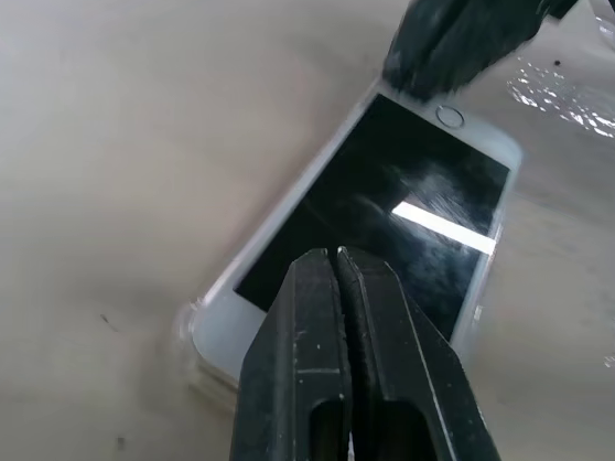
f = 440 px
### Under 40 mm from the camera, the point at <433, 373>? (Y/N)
N

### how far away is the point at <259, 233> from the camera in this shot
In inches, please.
4.5

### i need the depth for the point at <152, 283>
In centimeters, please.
10.2

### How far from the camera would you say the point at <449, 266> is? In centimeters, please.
12.9

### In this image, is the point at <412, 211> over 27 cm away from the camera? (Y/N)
N

